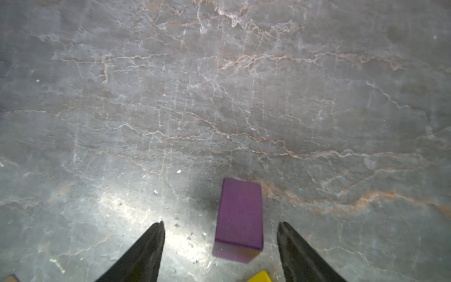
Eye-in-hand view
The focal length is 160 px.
Q: Tell me which way, left or right, the TCP should go for the purple block near (238, 238).
A: right
